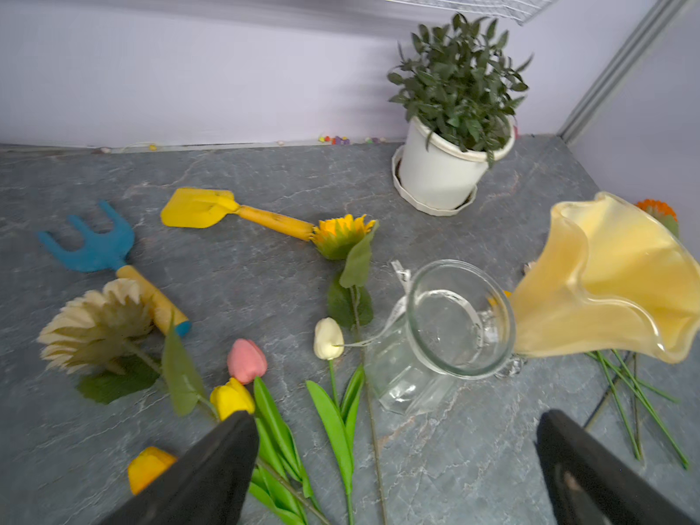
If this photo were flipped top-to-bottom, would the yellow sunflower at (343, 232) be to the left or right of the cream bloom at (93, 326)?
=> right
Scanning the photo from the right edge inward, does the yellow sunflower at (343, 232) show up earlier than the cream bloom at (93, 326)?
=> yes
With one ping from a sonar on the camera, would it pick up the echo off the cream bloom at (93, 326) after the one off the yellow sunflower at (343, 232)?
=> no
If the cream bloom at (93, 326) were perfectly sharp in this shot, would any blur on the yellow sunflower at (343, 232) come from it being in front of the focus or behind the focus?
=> behind the focus
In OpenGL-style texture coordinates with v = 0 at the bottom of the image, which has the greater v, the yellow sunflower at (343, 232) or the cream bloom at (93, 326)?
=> the yellow sunflower
